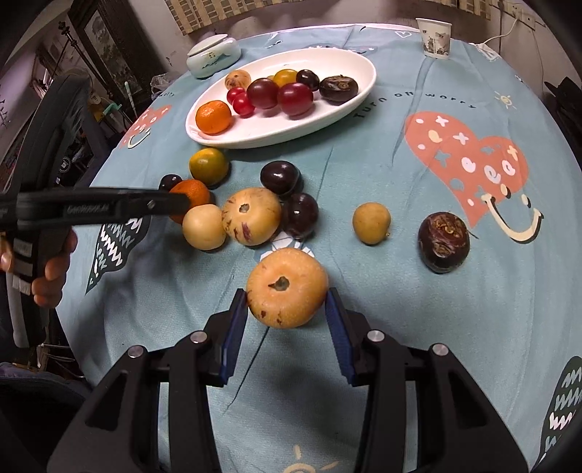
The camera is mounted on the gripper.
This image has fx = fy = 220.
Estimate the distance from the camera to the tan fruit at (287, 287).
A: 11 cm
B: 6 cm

A

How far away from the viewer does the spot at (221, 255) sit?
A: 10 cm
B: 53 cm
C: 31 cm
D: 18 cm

D

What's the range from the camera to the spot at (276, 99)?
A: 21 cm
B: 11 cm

A

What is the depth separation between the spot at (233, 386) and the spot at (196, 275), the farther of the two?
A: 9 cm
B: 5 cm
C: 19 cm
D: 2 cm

B

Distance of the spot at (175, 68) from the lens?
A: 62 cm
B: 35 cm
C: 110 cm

C

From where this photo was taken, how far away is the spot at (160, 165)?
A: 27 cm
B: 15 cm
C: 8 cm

A

